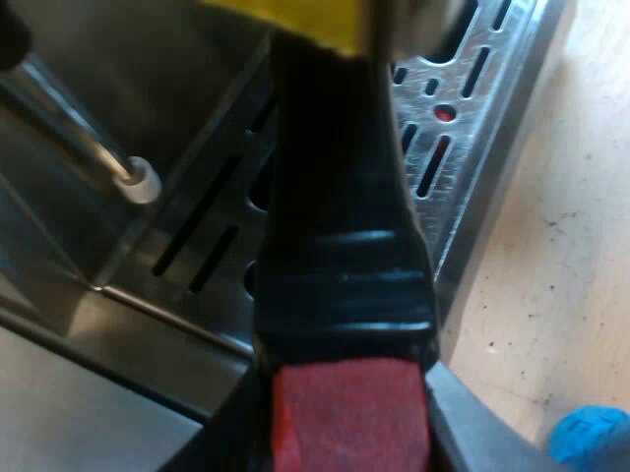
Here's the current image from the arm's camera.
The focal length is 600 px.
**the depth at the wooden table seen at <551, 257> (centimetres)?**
Approximately 30.2 centimetres

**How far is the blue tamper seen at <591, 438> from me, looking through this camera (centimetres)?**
Approximately 23.7 centimetres

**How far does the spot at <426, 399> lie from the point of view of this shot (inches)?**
Approximately 3.6 inches

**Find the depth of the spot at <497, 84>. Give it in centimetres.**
Approximately 27.9 centimetres

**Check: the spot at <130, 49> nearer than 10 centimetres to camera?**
No

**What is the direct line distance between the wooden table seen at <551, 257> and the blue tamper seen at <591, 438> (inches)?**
Approximately 3.8 inches

